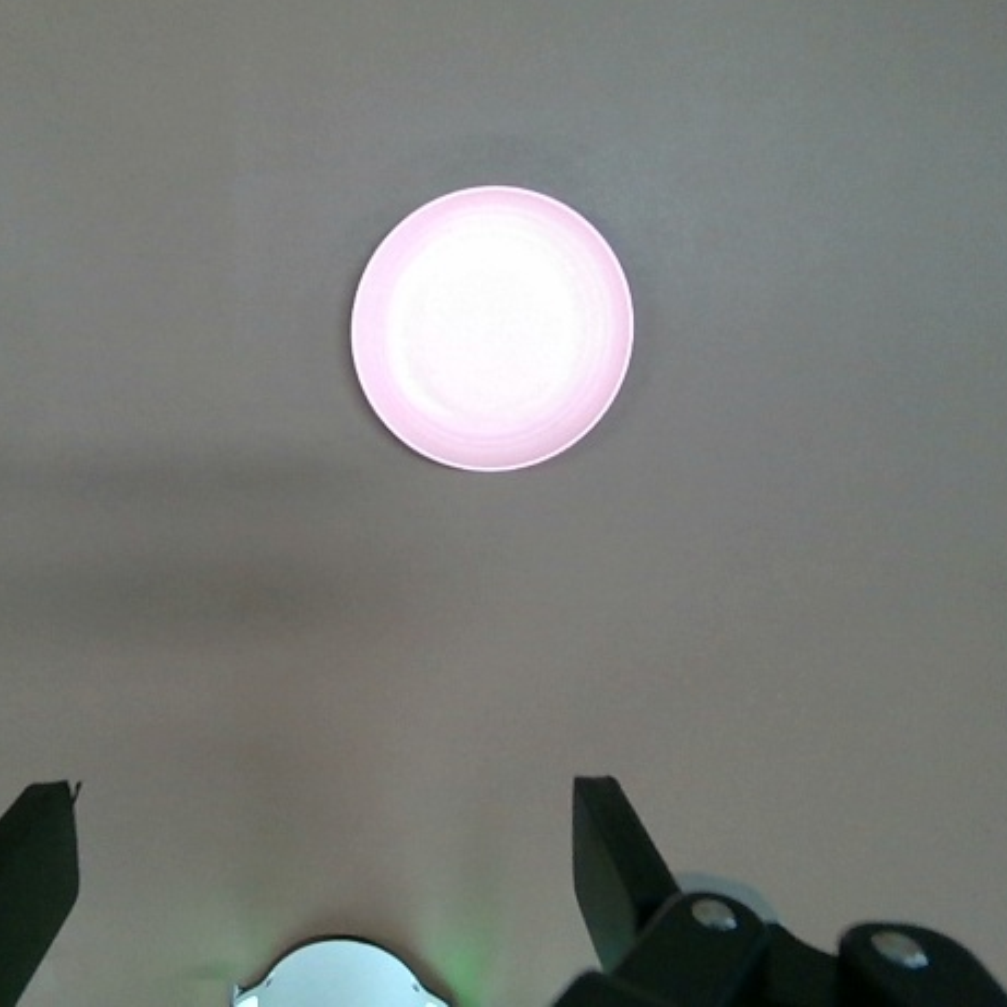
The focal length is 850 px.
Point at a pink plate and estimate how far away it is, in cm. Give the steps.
Position in the image: (490, 326)
Edges: (492, 186), (492, 472)
Apparent size = 472 - 186 = 286 px
Real size: about 19.9 cm
Depth = focal length * real size / apparent size = 850 * 19.9 / 286 = 59.1 cm
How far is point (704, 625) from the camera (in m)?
0.651
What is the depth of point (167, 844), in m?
0.700
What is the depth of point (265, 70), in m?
0.586
